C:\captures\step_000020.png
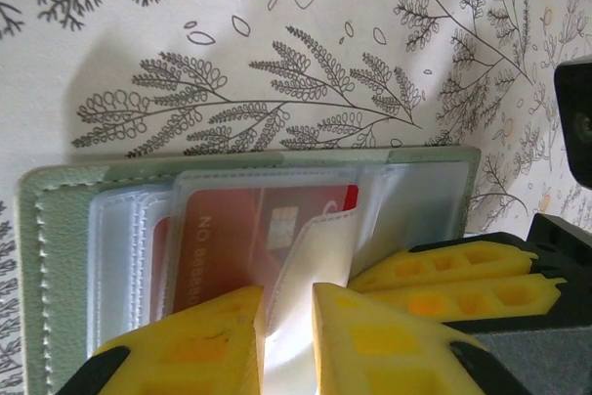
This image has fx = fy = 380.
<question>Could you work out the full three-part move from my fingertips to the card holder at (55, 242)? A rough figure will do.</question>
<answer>Left: 5 centimeters, up: 3 centimeters and back: 1 centimeter</answer>
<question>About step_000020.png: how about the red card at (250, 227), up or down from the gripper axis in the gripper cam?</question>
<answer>Up</answer>
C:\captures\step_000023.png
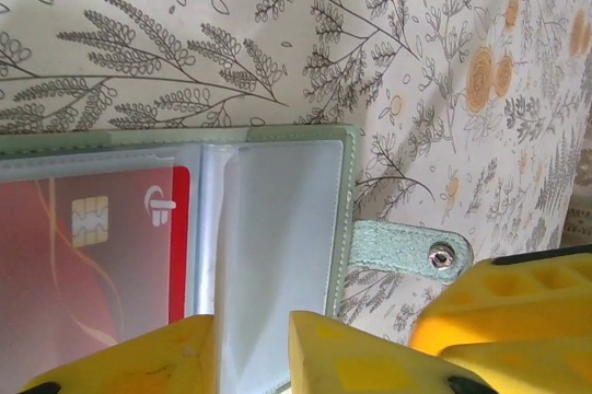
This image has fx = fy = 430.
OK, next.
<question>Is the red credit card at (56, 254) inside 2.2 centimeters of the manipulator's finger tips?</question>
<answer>Nope</answer>
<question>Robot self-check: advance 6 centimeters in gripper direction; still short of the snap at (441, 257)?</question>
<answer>Yep</answer>
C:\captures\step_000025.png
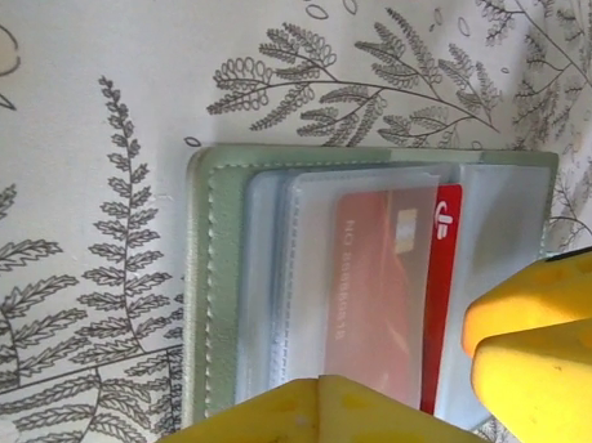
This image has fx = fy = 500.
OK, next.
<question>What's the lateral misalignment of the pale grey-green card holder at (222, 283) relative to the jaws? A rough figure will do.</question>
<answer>Left: 2 centimeters</answer>
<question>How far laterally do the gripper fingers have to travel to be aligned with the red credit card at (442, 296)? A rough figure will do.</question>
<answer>Right: 4 centimeters</answer>
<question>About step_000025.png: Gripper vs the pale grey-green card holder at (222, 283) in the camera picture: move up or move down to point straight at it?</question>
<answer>Up</answer>
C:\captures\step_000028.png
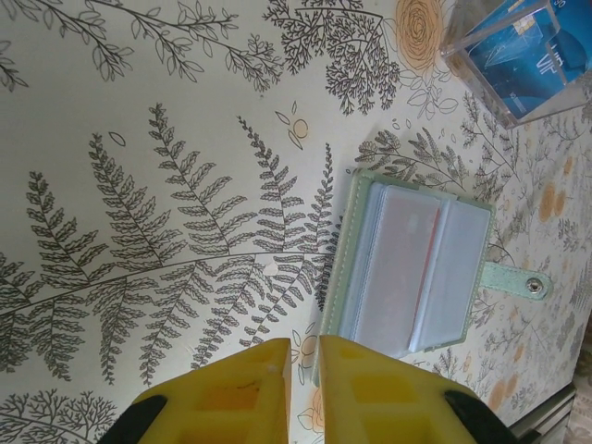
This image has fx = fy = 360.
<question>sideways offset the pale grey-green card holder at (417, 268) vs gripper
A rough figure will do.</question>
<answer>Right: 6 centimeters</answer>
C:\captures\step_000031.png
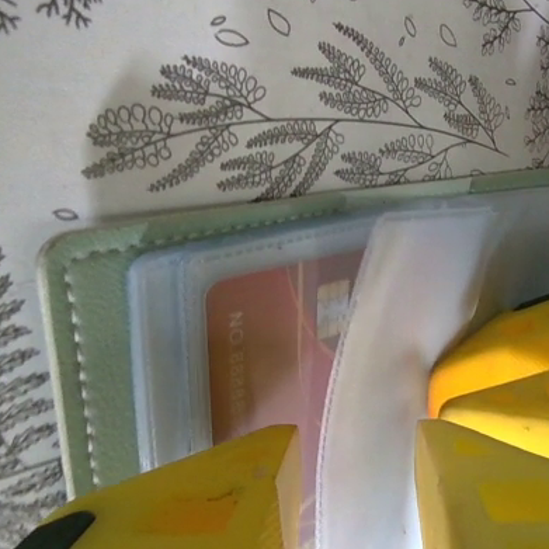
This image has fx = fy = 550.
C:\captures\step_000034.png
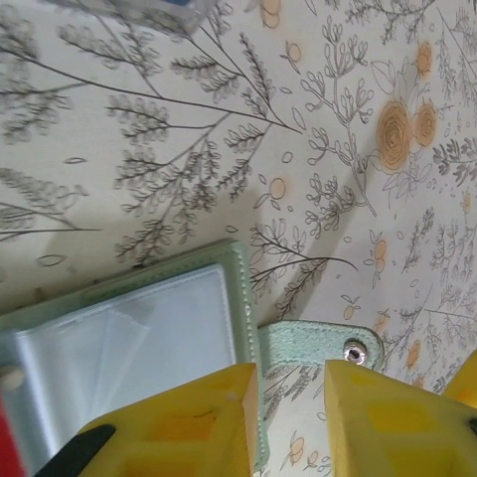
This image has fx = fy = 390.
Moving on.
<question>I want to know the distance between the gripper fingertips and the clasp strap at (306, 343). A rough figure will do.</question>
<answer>Around 7 centimeters</answer>
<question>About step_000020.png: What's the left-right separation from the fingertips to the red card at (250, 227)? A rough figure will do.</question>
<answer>Left: 1 centimeter</answer>
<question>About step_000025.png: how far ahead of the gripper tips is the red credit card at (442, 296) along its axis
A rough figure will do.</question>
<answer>Around 5 centimeters</answer>
